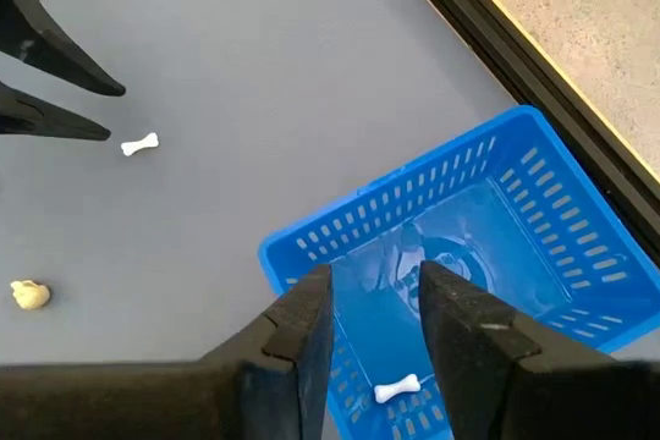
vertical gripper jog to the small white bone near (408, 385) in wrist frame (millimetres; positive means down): +101
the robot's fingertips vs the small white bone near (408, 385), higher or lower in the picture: higher
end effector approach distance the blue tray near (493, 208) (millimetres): 125
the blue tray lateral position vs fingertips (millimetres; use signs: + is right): +81
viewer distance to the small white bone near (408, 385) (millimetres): 212
